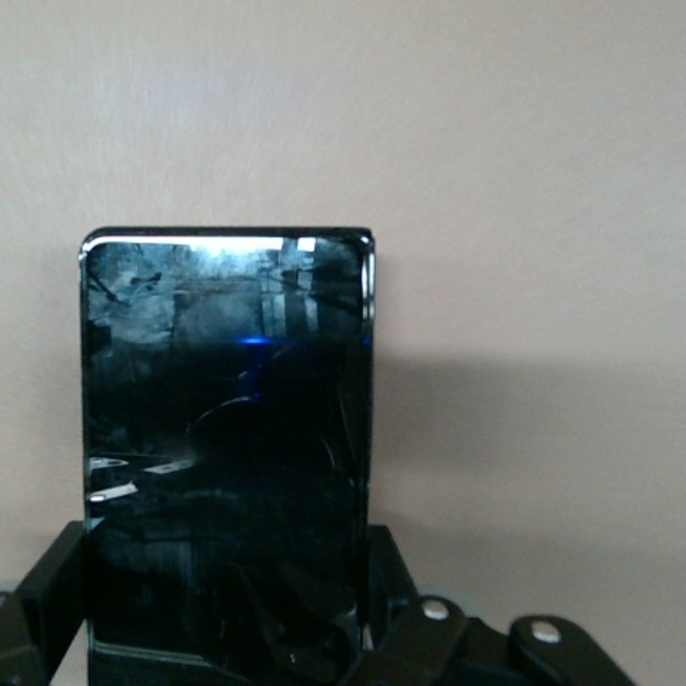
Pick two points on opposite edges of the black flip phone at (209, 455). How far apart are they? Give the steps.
Physical span ~ 6.8 cm
Opposite edges: (85, 457), (369, 453)
Apparent span = sqrt((369 - 85)**2 + (457 - 453)**2) = 284 px
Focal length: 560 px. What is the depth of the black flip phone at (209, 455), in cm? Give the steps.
Depth = focal length * physical span / apparent span = 560 * 6.8 / 284 = 13.4 cm
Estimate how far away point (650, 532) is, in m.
0.17
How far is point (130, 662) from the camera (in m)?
0.14
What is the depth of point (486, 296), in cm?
16.0
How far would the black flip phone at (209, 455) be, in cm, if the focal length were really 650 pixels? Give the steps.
Depth = focal length * physical span / apparent span = 650 * 6.8 / 284 = 15.6 cm
